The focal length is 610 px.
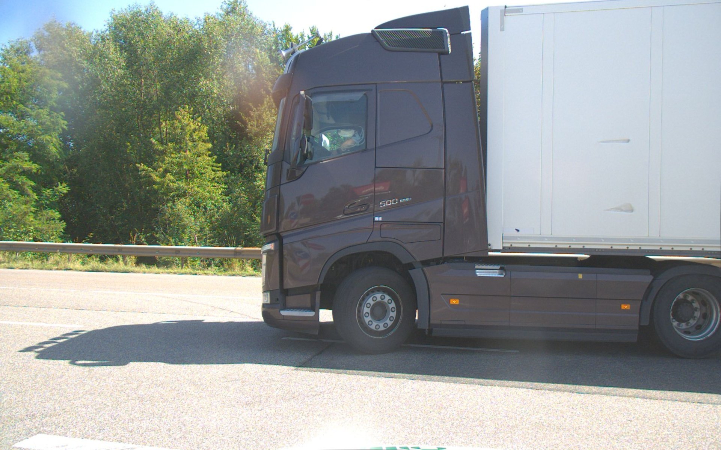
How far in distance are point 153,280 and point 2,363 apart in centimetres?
878

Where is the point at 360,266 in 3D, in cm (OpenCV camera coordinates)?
(-8, 55, 777)

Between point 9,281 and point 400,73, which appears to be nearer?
point 400,73

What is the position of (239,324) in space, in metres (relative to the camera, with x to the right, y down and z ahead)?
(-1.89, 1.46, 8.99)

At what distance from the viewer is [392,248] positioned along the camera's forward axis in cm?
706

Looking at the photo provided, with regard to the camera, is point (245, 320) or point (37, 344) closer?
point (37, 344)

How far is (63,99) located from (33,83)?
174cm

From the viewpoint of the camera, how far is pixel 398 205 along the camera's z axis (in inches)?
279

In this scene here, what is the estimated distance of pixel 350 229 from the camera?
7.11 metres

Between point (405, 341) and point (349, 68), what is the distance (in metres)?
3.16

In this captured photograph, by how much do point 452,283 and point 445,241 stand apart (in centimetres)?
47

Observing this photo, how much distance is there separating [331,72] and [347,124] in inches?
84.9

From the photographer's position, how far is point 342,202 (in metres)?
7.12

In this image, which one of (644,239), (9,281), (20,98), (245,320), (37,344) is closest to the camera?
(644,239)

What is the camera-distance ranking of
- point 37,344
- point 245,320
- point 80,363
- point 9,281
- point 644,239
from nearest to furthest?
1. point 80,363
2. point 644,239
3. point 37,344
4. point 245,320
5. point 9,281

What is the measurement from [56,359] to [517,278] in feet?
17.3

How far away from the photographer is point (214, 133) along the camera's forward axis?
35.9 metres

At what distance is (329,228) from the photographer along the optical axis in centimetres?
709

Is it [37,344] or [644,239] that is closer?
[644,239]

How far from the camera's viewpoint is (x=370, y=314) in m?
6.94

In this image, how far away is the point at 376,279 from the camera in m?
6.98

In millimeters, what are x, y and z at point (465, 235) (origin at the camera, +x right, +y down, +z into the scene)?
(1163, 159, 7132)

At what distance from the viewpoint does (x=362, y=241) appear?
7.10m
